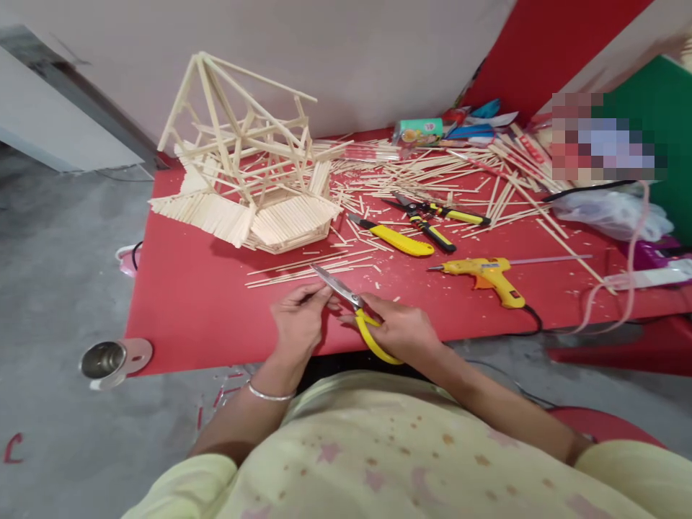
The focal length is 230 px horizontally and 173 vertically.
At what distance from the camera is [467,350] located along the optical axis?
1019 mm

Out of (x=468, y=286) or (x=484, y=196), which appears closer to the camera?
(x=468, y=286)

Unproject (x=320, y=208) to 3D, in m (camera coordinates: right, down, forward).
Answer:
(-0.035, -0.085, 0.286)

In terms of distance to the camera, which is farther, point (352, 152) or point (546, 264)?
point (352, 152)

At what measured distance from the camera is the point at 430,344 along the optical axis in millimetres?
291

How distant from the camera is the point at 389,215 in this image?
468 millimetres

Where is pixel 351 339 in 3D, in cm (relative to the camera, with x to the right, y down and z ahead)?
(0.6, 17.0, 36.7)

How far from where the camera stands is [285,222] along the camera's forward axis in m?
0.287

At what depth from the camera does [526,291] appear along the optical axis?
0.415 meters

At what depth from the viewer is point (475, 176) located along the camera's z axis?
0.515 metres

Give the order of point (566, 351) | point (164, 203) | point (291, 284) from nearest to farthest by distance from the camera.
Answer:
point (164, 203)
point (291, 284)
point (566, 351)

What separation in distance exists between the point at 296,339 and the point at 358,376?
0.214 meters

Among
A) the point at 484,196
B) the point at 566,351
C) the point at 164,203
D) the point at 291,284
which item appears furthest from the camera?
the point at 566,351

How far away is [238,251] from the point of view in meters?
0.430

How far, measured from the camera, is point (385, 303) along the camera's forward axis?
309 millimetres

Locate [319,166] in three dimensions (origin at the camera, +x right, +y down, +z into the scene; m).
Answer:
(-0.040, -0.178, 0.327)

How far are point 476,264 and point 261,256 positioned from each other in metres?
0.382

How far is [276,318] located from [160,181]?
1.811ft

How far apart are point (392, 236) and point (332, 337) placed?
0.257 metres

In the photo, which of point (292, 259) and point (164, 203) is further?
point (292, 259)

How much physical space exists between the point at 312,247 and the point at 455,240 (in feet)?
0.879

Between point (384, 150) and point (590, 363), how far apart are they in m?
1.320

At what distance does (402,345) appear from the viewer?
286mm
